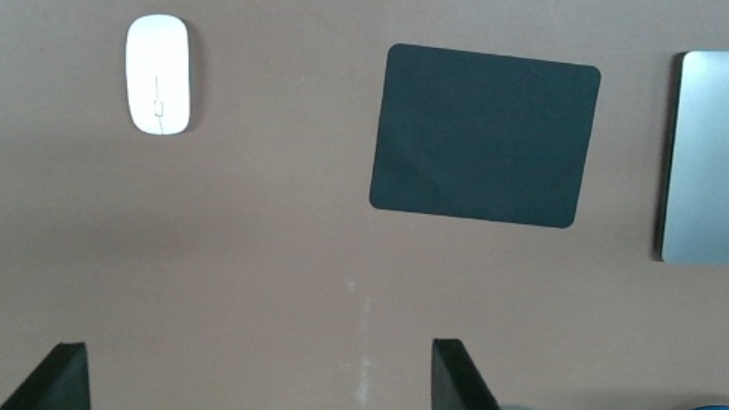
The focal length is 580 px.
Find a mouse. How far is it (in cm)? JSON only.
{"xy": [156, 44], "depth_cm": 53.9}
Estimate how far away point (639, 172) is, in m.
0.57
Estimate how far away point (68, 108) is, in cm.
55.7
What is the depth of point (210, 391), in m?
0.60
